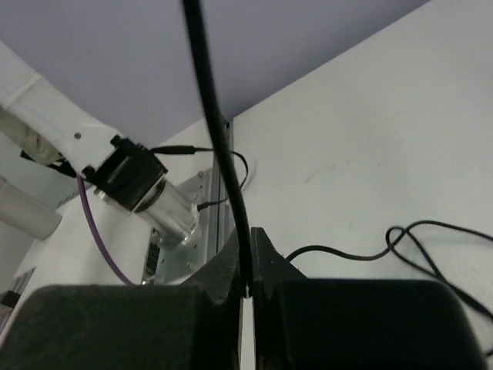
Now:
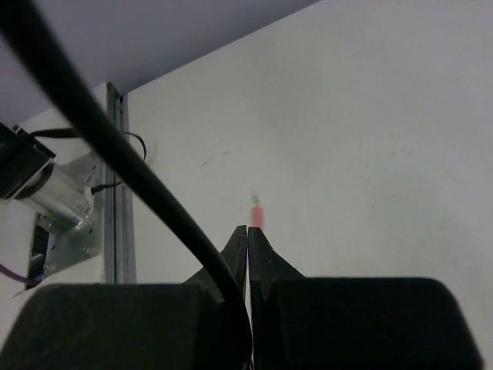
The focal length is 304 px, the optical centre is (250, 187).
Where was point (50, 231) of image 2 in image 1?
[161, 246]
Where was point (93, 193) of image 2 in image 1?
[199, 210]
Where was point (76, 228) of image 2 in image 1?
[182, 243]
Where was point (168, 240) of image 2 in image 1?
hidden
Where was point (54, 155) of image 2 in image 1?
[167, 170]
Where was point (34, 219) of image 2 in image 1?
[150, 234]
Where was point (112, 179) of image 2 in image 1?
[217, 196]
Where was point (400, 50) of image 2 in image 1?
out of view
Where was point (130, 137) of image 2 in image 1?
[234, 157]
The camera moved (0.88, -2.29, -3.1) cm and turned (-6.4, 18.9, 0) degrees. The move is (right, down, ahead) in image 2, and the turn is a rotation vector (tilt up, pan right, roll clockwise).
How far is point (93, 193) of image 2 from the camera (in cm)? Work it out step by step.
In image 1: (199, 210)
Lens distortion: small
With the camera's turn undone = (199, 210) rotated by (6.4, -18.9, 0) degrees = (86, 176)
Parallax in y = 176 - 193 = -17 px
Pixels from centre = 176 - 187 = -11 px
Depth = (focal length × move down - pixels from centre × move ahead) / parallax = (304 × (-2.29) - (-11) × (-3.1)) / (-17) = (-696.16 - 34.1) / (-17) = -730.26 / (-17) = 43.0 cm
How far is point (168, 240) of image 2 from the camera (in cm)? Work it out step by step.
In image 1: hidden, so can't triangulate
Estimated depth ≈ 36.9 cm
